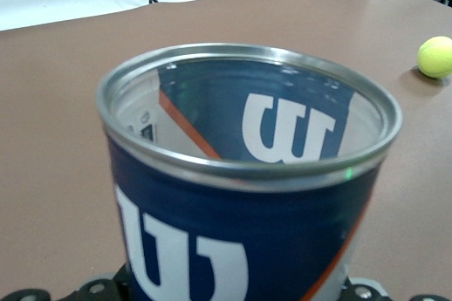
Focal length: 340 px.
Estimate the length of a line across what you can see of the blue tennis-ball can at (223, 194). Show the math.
True size: about 6.8 cm
Opposite edges: (115, 194), (371, 194)
Size in the image = 371 - 115 = 256 px
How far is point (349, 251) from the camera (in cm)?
9.9
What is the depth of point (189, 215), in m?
0.074
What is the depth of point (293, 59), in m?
0.132
